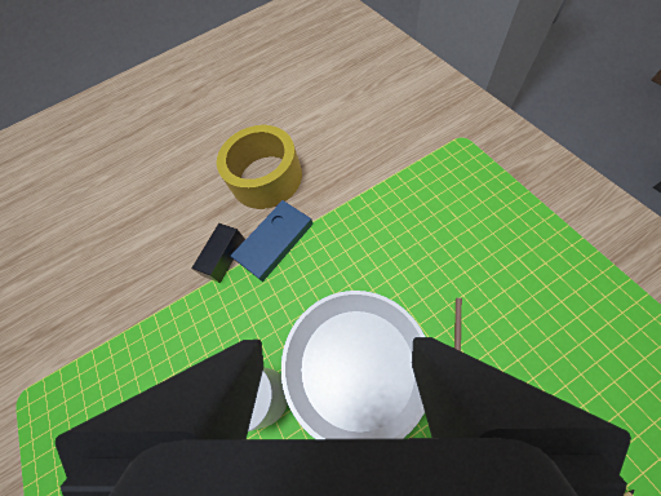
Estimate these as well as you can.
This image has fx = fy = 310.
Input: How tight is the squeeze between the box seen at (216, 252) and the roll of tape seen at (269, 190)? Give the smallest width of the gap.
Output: 0.04 metres.
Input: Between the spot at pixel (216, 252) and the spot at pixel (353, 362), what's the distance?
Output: 0.20 metres.
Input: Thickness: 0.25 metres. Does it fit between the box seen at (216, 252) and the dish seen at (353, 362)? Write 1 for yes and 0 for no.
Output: 0
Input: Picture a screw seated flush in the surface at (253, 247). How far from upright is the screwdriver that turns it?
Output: 0°.
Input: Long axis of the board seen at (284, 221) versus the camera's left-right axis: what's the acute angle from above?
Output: 52°.
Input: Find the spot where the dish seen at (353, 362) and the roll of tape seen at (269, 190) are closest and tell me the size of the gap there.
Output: 0.16 metres.
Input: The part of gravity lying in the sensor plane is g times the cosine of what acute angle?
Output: 64°.
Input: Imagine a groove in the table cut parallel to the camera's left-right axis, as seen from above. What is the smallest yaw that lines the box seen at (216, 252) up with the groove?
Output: 68°.
